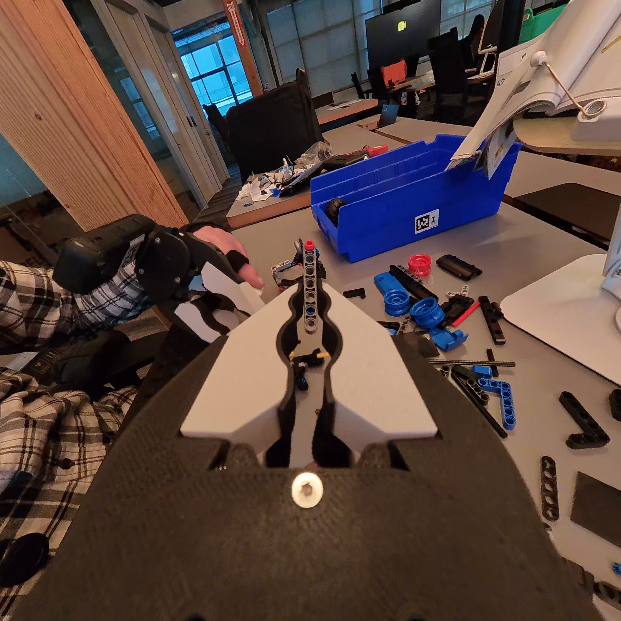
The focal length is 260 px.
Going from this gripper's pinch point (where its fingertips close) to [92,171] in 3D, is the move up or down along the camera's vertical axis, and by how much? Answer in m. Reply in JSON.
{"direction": "up", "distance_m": 0.279}

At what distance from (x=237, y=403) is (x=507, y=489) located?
0.208 ft

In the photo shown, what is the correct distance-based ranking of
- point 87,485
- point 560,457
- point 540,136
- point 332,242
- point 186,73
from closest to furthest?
point 560,457, point 540,136, point 87,485, point 332,242, point 186,73

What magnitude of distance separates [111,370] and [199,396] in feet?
1.987

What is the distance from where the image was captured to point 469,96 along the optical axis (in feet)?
7.206

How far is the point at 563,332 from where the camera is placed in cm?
25.0

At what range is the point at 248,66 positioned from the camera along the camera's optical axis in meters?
3.870

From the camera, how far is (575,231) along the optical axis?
37.2 cm

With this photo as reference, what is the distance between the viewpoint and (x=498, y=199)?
425 mm

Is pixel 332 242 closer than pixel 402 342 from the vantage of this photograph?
No

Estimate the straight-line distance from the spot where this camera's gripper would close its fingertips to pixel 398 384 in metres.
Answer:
0.088

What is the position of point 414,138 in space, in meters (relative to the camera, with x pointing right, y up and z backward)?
(0.340, 0.563, -0.855)

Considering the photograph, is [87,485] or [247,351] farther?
[87,485]

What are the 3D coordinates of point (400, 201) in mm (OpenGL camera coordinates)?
(134, 161, -387)

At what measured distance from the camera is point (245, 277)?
28.7 centimetres

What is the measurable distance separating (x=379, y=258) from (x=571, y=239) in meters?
0.250

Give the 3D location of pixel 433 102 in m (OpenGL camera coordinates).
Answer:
(2.272, 3.837, -4.811)

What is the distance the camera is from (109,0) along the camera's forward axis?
3085mm

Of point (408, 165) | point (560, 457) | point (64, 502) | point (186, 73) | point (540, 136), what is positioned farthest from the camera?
point (186, 73)

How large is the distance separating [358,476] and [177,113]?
18.184 ft

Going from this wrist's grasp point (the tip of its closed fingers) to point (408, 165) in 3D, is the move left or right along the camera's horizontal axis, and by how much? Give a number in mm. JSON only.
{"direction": "right", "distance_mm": 205}

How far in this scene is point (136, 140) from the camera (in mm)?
632

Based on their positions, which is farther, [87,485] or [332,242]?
[332,242]

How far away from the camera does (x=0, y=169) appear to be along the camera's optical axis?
2.057 meters

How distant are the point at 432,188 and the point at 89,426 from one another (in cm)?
55.7

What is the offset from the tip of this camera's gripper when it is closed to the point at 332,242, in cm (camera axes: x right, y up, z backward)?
(3.7, 10.2, -29.6)

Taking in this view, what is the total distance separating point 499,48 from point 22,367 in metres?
2.540
